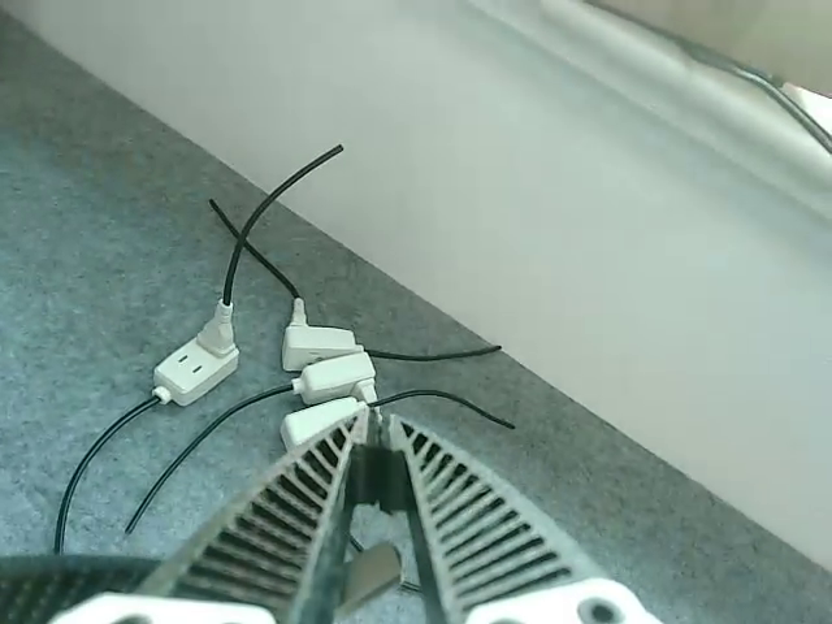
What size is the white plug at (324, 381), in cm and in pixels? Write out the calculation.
Actual span: about 5.3 cm
Edges: (294, 388), (374, 370)
Span in the image = sqrt((374 - 294)^2 + (388 - 370)^2) = 82 px
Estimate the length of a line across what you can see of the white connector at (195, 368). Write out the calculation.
Actual span: about 5.0 cm
Edges: (170, 394), (232, 331)
Span in the image = sqrt((232 - 170)^2 + (394 - 331)^2) = 88 px
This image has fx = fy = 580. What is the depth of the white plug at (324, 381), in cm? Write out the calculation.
Distance = focal length * actual span / span in the image = 580 * 5.3 / 82 = 37.5 cm
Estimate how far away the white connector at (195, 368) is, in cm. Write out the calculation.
Distance = focal length * actual span / span in the image = 580 * 5.0 / 88 = 33.0 cm
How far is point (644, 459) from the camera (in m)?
0.433
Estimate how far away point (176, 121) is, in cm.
52.9
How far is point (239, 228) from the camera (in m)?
0.440
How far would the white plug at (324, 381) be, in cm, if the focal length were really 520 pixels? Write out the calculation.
Distance = focal length * actual span / span in the image = 520 * 5.3 / 82 = 33.6 cm
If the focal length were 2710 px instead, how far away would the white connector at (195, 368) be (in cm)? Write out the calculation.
Distance = focal length * actual span / span in the image = 2710 * 5.0 / 88 = 154.0 cm
